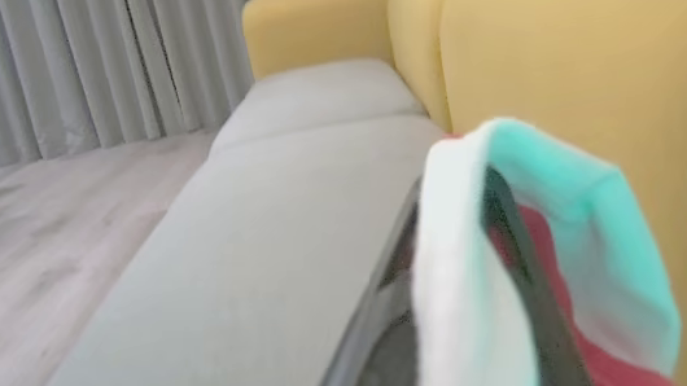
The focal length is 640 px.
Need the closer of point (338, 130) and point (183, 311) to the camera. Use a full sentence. For point (338, 130) versus point (183, 311), closer to the camera is point (183, 311).
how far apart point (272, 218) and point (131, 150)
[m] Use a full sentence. The actual distance between point (272, 218) and point (131, 150) is close to 2.68m.
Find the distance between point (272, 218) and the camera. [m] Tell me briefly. The depth at point (272, 218) is 0.94m.
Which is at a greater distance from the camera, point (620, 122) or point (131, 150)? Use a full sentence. Depth comparison of point (620, 122) and point (131, 150): the farther is point (131, 150).
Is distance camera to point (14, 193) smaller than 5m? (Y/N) Y.
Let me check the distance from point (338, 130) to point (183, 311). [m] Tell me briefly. From point (338, 130) to point (183, 311) it is 0.73m.
